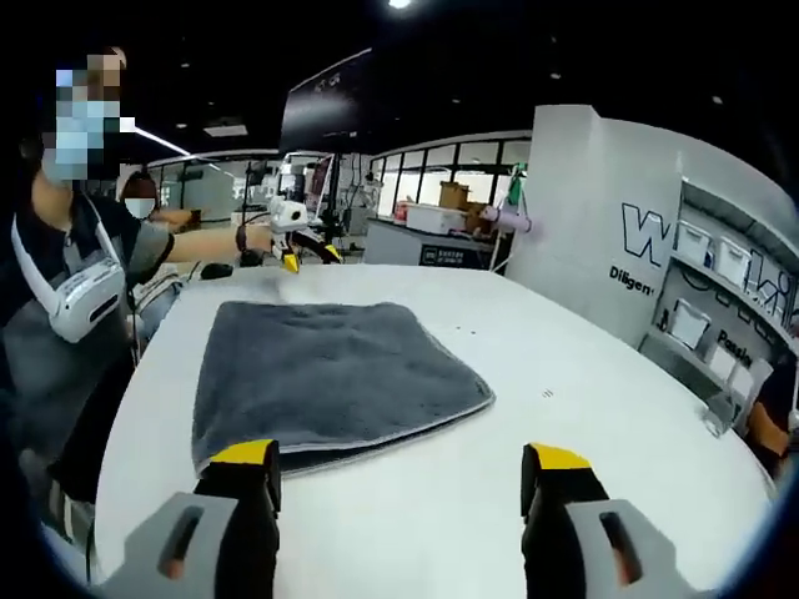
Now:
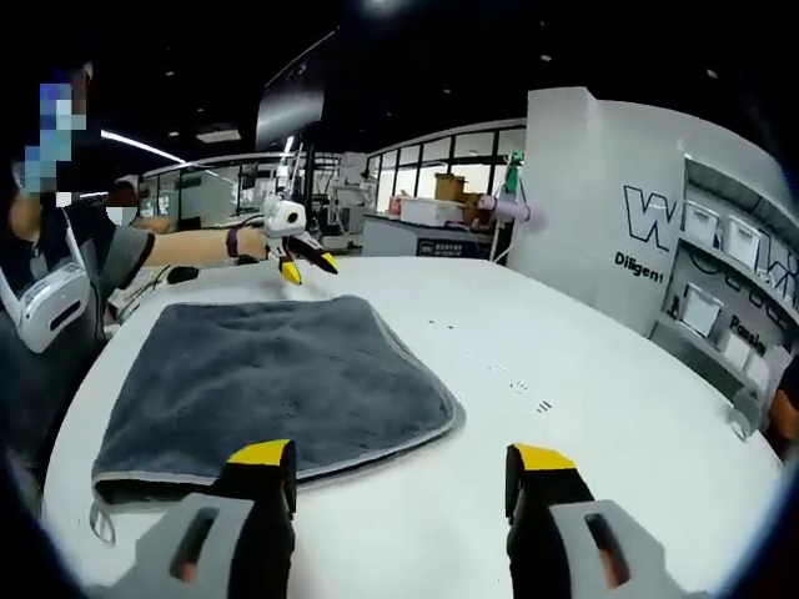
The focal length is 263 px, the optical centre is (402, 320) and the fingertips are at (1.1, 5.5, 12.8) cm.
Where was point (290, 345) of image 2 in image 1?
[359, 343]
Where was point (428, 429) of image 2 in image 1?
[468, 406]
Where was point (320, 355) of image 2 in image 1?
[384, 351]
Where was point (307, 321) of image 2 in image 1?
[364, 323]
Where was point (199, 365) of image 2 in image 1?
[272, 358]
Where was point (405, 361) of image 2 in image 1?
[446, 356]
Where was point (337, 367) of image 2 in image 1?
[400, 360]
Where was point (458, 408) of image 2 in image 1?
[491, 391]
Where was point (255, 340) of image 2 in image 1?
[323, 337]
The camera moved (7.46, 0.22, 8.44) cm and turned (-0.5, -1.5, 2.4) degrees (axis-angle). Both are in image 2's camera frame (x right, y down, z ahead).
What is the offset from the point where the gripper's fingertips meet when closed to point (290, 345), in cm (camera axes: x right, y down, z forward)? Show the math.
In image 1: (359, 343)
Lens distortion: too large to triangulate
Estimated depth ≈ 28.4 cm
Right of the camera ≈ -13.0 cm
Down from the camera ≈ 2.8 cm
Offset = (right, down, depth) − fingertips = (-13.0, 2.8, 28.4) − (1.1, 5.5, 12.8) = (-14.1, -2.7, 15.6) cm
Is that point where the fingertips would close? no
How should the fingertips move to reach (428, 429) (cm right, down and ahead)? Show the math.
In image 1: (468, 406)
Lens distortion: too large to triangulate
Estimated depth ≈ 20.8 cm
Right of the camera ≈ 2.2 cm
Down from the camera ≈ 9.2 cm
Offset = (right, down, depth) − fingertips = (2.2, 9.2, 20.8) − (1.1, 5.5, 12.8) = (1.1, 3.7, 8.0) cm
Is that point where the fingertips would close? no
